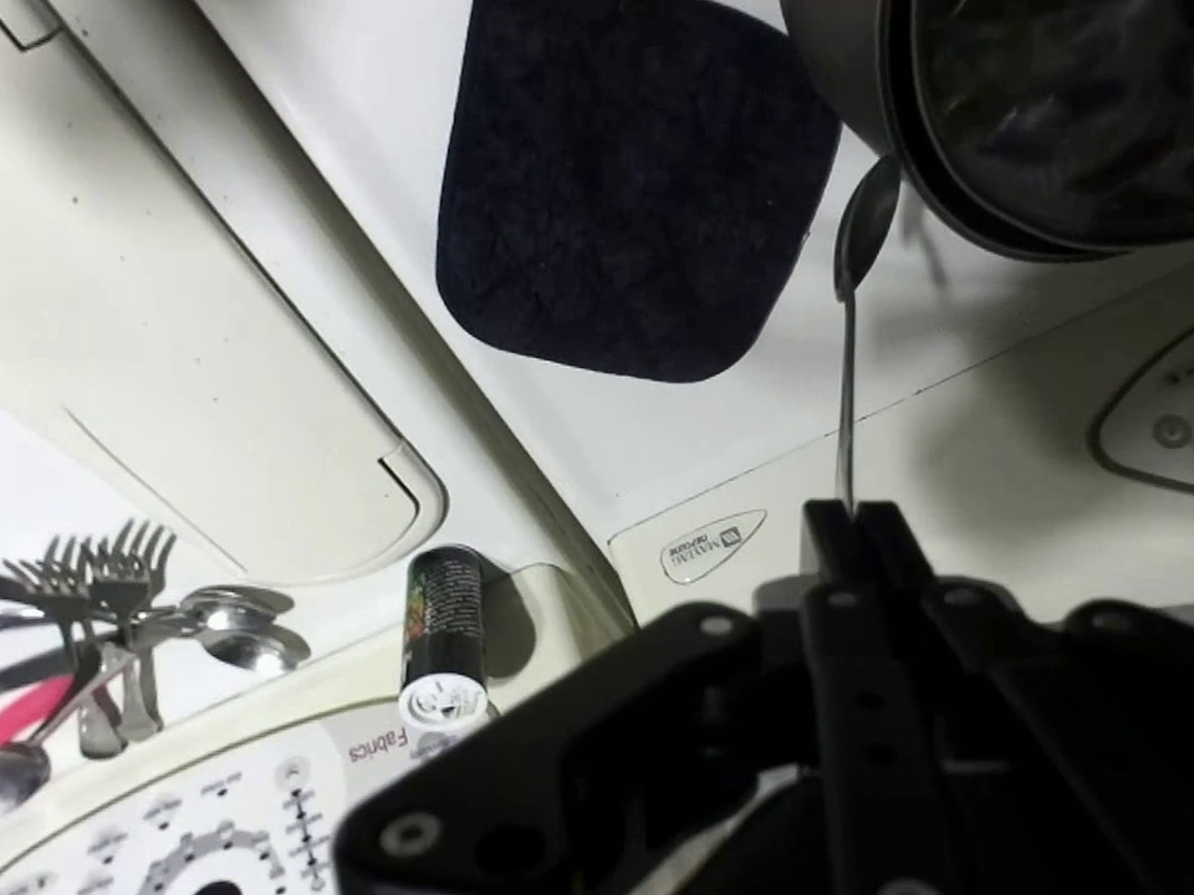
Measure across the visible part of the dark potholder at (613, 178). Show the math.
True size ≈ 15.6 cm
Endpoints: (449, 151), (814, 212)
Size in the image = √((814 - 449)² + (212 - 151)²) = 370 px
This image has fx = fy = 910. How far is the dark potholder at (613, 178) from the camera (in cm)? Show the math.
Distance = focal length · true size / size in the image = 910 · 15.6 / 370 = 38.4 cm
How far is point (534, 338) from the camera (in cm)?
41.1
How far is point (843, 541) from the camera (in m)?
0.149
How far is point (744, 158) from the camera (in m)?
0.379
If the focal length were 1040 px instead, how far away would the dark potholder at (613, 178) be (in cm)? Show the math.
Distance = focal length · true size / size in the image = 1040 · 15.6 / 370 = 43.8 cm
